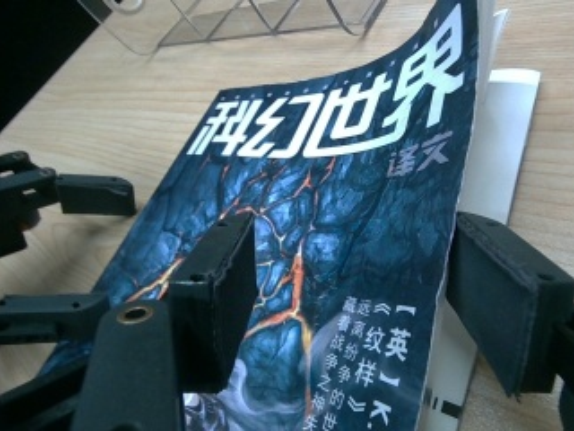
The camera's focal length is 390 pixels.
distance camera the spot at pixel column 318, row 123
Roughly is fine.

about 19 centimetres

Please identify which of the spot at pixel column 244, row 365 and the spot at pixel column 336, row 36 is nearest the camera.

the spot at pixel column 244, row 365

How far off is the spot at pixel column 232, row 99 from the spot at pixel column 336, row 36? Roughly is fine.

about 7 centimetres

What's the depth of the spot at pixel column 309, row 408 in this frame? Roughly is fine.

about 12 centimetres

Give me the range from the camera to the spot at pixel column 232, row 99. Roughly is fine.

about 25 centimetres

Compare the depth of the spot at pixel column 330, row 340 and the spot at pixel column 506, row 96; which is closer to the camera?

the spot at pixel column 330, row 340

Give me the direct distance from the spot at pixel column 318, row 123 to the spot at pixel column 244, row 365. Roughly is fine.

about 12 centimetres

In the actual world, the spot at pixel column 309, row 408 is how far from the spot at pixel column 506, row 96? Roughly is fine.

about 14 centimetres

